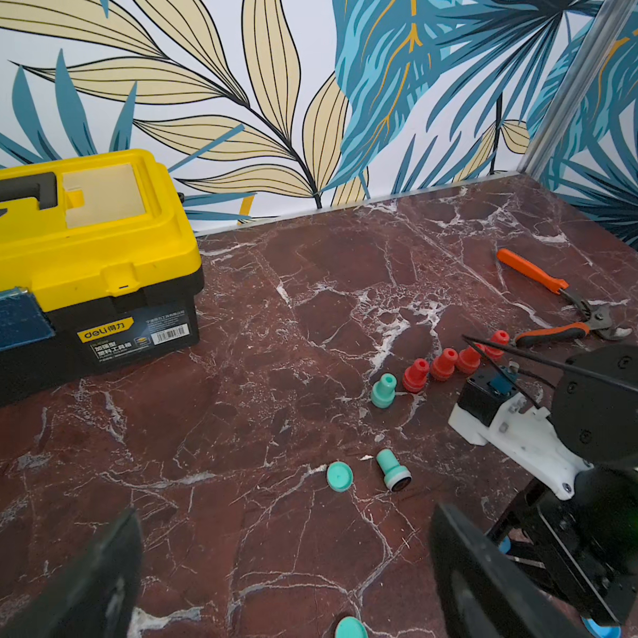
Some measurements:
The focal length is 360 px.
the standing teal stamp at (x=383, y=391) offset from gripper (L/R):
11.1 cm right.
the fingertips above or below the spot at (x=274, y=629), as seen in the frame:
Above.
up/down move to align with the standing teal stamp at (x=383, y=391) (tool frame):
16.7 cm down.
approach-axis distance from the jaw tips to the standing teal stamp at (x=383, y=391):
26.6 cm.
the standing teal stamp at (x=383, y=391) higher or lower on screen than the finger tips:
Higher.
